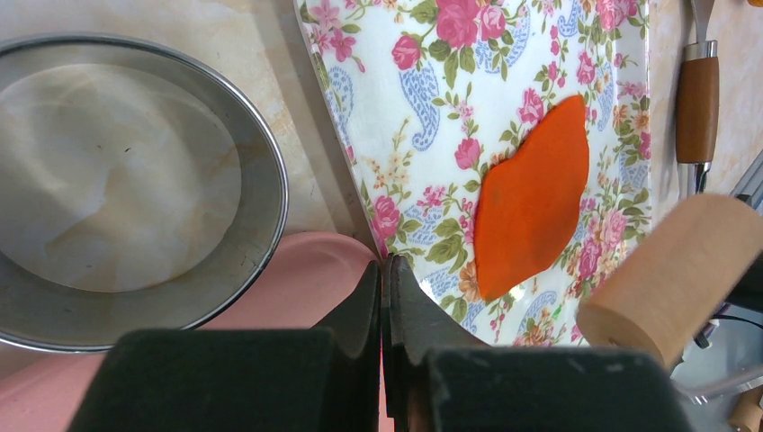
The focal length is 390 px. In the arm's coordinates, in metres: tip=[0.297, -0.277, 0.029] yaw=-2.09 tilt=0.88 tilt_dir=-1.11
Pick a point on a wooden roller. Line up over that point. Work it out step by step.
Wooden roller: at (647, 310)
Going straight down, the gripper lands at: (368, 257)
Offset right in the image ≈ 0.092 m
Offset up in the image ≈ -0.020 m
Image right, in the arm's axes = (cos(yaw), sin(yaw)) = (cos(-2.09), sin(-2.09)) = (-0.496, -0.868)
Image up, in the arm's axes = (-sin(yaw), cos(yaw)) = (0.868, -0.496)
Move = offset right × image right + offset up × image up = 0.092 × (-0.496, -0.868) + (-0.020) × (0.868, -0.496) = (-0.063, -0.070) m
Target = tip + move = (0.297, -0.277) + (-0.063, -0.070) = (0.234, -0.347) m
Length of the move = √((-0.063)² + (-0.070)²) = 0.094 m
Lined up before moving (within 0.02 m)? 0.094 ≥ 0.02, so no
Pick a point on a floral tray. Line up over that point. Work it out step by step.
Floral tray: at (446, 72)
Going straight down, the gripper lands at: (368, 257)
Offset right in the image ≈ 0.036 m
Offset up in the image ≈ 0.076 m
Image right, in the arm's axes = (cos(yaw), sin(yaw)) = (cos(-2.09), sin(-2.09)) = (-0.496, -0.868)
Image up, in the arm's axes = (-sin(yaw), cos(yaw)) = (0.868, -0.496)
Move = offset right × image right + offset up × image up = 0.036 × (-0.496, -0.868) + 0.076 × (0.868, -0.496) = (0.048, -0.069) m
Target = tip + move = (0.297, -0.277) + (0.048, -0.069) = (0.345, -0.346) m
Length of the move = √(0.048² + (-0.069)²) = 0.084 m
Lined up before moving (within 0.02 m)? 0.084 ≥ 0.02, so no
